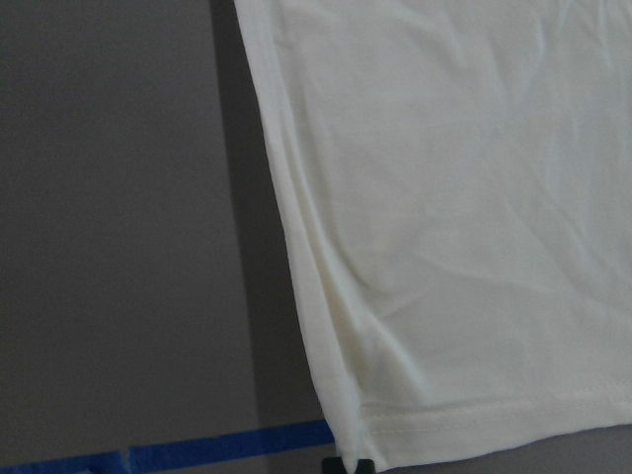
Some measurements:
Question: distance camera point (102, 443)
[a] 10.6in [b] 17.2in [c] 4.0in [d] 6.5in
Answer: d

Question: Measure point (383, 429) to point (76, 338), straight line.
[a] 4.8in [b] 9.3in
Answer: a

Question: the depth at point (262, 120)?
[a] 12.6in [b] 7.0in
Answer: b

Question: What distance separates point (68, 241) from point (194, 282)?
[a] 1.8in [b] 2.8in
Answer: a

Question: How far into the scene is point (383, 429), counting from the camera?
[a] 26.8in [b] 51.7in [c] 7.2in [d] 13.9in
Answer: c

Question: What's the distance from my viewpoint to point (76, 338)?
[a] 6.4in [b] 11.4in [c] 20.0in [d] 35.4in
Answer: a

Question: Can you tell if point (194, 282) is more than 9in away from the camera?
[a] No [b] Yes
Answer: a

